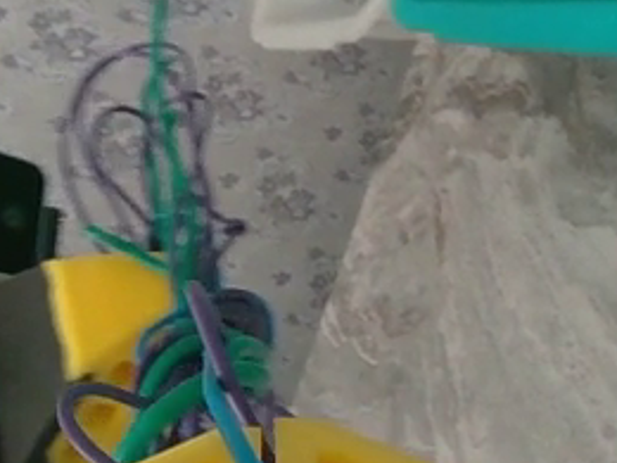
Input: Camera distance of the spot at (471, 340)? Give it in m. Number only.
Output: 0.481
Input: From this vantage point, how far off is the spot at (539, 264)? Give it in m. Number only.
Output: 0.446
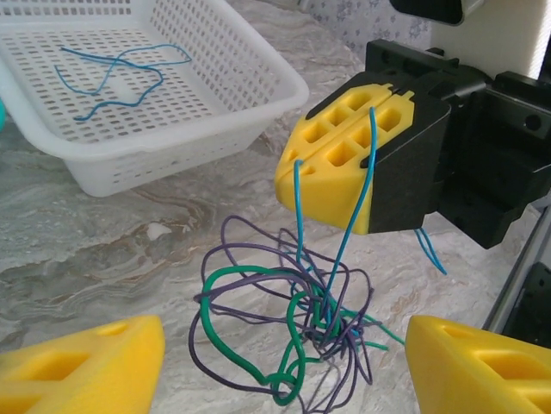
Input: Camera distance of the spot at (468, 163)? Give it in m. Number only.
Output: 0.147
Input: From this vantage point, how far off is the spot at (523, 141)? Give it in m. Number only.
Output: 0.129
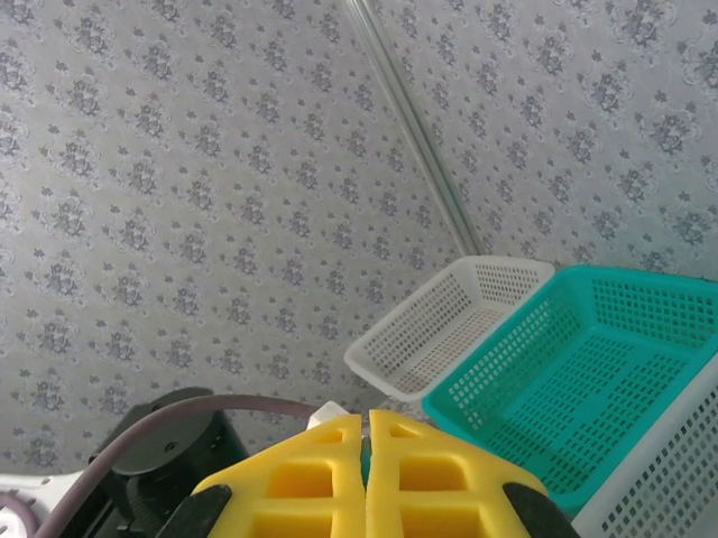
Input: Camera distance of the spot at (324, 126)? Give it in m. Number only.
Output: 0.781
Input: From this vantage point, how far off is the spot at (481, 241)? Give it in m. Number only.
Output: 0.930
